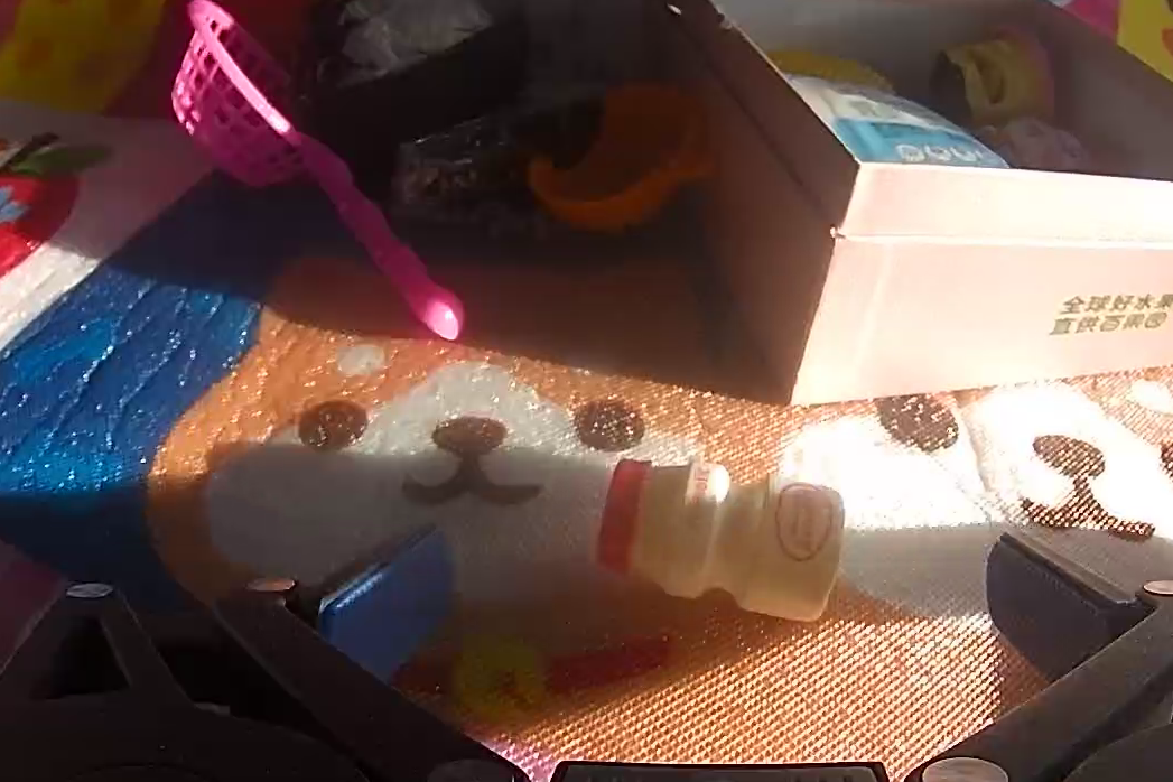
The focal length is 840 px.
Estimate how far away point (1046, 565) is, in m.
0.113
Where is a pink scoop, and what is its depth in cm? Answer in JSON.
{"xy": [300, 145], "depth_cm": 22.4}
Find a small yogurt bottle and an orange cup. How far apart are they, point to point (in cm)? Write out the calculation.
Small yogurt bottle: pixel (732, 531), depth ≈ 14.6 cm
Orange cup: pixel (620, 161), depth ≈ 25.6 cm
Offset in the image plane ≈ 9.4 cm
Depth offset = 25.6 − 14.6 = 11.0 cm
Distance = √(offset in the image plane² + depth offset²) = √(9.4² + 11.0²) = 14.5 cm
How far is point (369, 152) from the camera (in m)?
0.248
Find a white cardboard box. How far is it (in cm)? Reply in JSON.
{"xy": [1051, 279], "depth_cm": 20.6}
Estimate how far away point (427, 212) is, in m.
0.255
